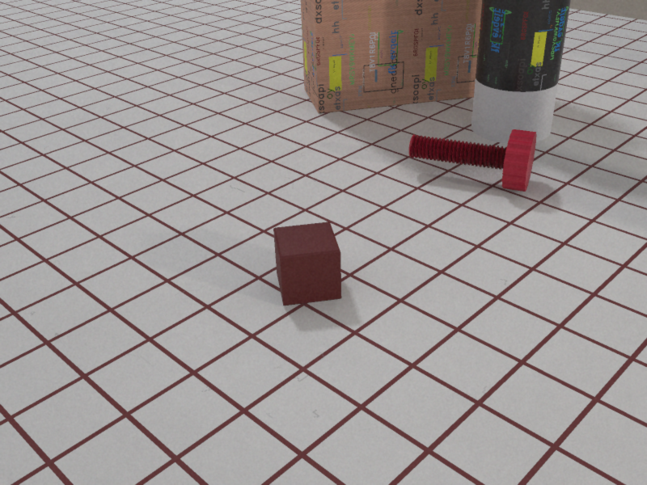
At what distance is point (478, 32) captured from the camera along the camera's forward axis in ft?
1.886

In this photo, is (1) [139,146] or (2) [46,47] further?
(2) [46,47]

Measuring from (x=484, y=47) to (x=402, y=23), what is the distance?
0.274 feet

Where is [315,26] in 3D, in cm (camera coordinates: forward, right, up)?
(54.4, -0.6, 16.8)

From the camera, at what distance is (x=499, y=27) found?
0.484 m

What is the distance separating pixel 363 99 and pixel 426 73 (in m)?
0.057

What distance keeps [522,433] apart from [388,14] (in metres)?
0.374

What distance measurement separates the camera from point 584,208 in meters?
0.434

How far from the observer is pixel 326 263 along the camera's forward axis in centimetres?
34.7

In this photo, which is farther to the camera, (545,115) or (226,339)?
(545,115)

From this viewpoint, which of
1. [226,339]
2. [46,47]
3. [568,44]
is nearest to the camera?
[226,339]

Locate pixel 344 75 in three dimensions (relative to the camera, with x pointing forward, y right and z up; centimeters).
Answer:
(56.9, 1.7, 13.6)

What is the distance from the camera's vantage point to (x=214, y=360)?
1.060 ft

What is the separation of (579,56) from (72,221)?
0.511 m

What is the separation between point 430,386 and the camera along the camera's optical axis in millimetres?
304

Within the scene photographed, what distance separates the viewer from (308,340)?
333 mm

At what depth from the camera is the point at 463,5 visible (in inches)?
22.06
